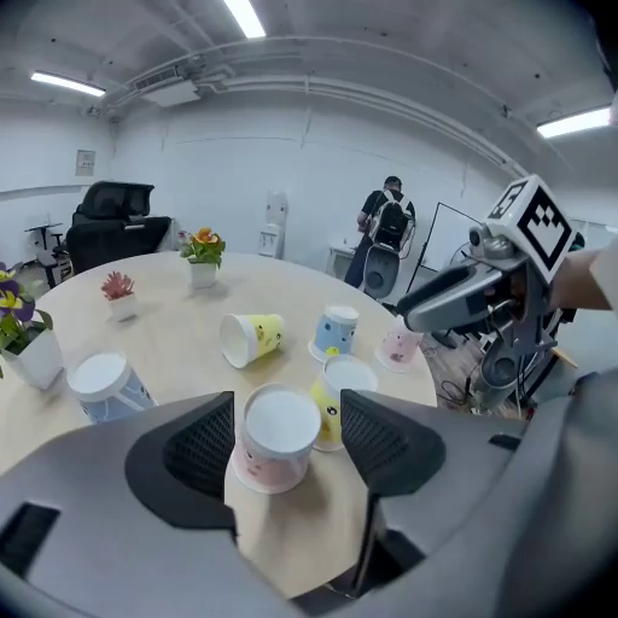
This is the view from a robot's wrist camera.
### Estimate the yellow cup at 248,338's real width, not how big it looks in the image.
approximately 0.060 meters

### How long is the yellow cup at 248,338 please?
approximately 0.090 meters

### Which has the larger depth value, the yellow cup at 248,338 or the blue cartoon cup at 336,327?
the blue cartoon cup

